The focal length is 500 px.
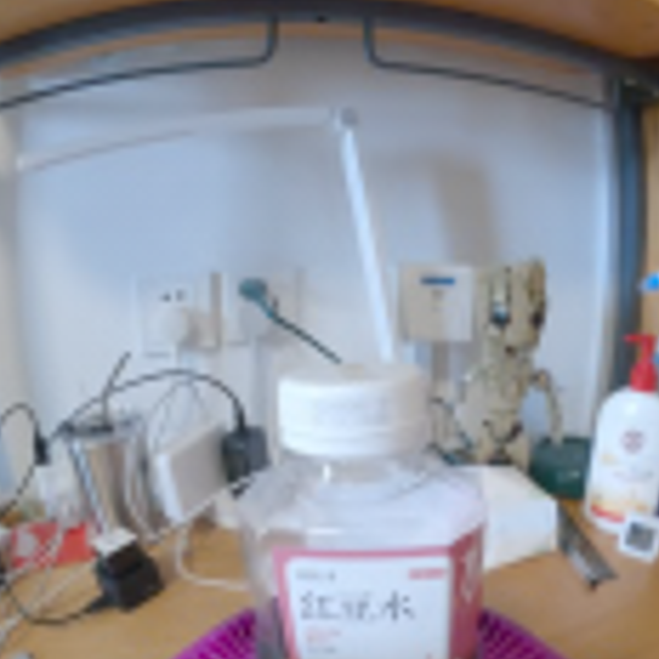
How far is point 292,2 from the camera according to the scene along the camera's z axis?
0.364 meters

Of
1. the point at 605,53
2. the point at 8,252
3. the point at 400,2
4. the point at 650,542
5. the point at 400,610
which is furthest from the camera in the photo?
the point at 8,252

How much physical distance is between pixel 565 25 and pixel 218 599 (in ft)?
1.997

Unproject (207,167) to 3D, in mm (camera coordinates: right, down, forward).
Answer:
(-129, -174, 496)

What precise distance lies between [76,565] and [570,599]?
43.6 centimetres

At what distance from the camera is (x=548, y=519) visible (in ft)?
1.179

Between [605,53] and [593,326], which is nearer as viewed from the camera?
[605,53]

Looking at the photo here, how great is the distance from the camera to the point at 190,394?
1.640 ft

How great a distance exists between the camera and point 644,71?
0.420 m

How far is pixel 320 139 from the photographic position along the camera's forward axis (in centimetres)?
51.1

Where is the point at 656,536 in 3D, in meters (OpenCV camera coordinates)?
(0.284, 0.170, 0.335)

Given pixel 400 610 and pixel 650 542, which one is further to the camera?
pixel 650 542

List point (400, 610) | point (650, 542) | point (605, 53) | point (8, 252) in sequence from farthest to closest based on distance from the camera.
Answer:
point (8, 252) → point (605, 53) → point (650, 542) → point (400, 610)

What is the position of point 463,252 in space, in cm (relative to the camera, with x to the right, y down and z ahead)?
(15.2, -9.2, 55.8)

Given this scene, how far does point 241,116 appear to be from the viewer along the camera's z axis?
405 mm

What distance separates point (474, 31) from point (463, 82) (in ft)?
0.440

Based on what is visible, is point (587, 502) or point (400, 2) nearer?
point (400, 2)

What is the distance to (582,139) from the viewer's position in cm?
56.0

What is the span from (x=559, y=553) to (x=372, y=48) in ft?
1.566

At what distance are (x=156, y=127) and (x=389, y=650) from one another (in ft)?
1.364

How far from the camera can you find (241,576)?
374mm

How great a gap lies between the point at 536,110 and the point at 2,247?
64.9cm

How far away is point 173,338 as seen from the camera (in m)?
0.505
